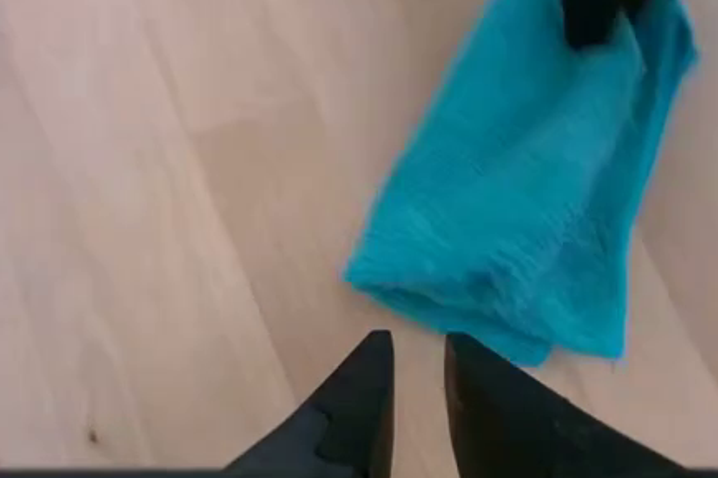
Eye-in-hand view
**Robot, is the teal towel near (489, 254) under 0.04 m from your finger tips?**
no

